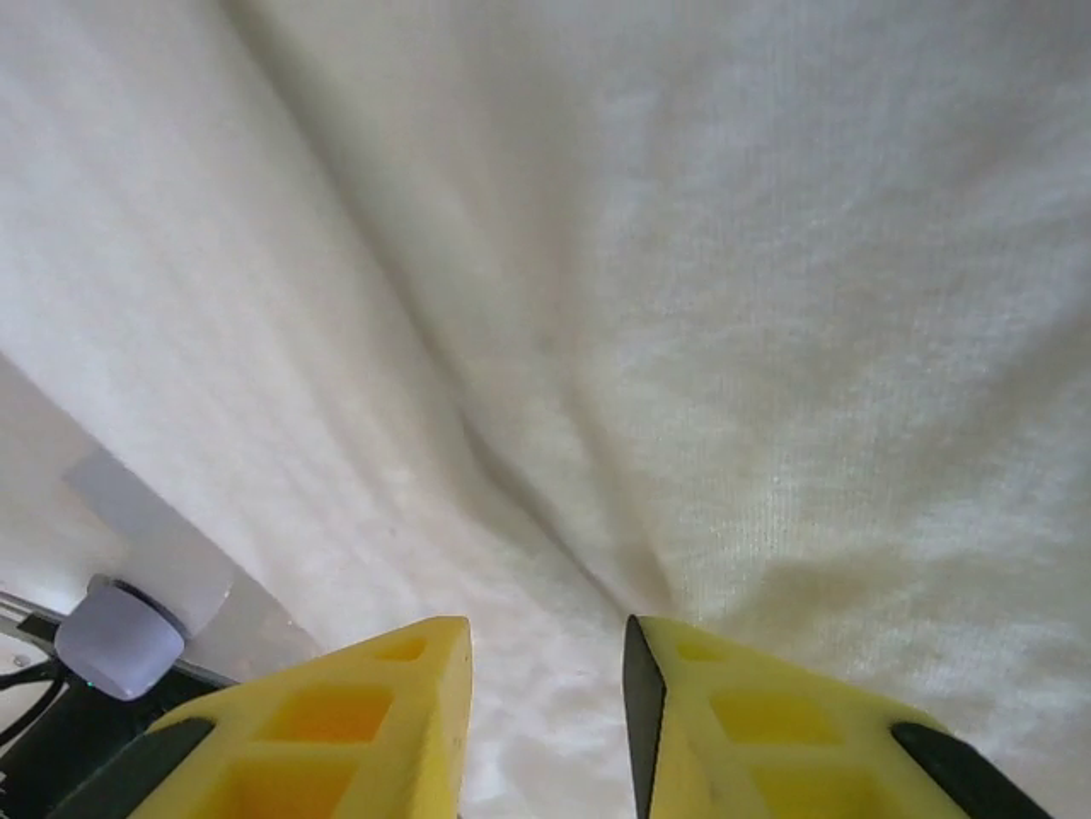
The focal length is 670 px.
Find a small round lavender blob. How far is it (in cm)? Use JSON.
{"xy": [116, 635], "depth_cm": 24.3}
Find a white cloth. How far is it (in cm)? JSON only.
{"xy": [716, 342], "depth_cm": 6.8}
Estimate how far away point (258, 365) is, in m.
0.11
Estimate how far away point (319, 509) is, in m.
0.13
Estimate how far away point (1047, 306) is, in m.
0.05
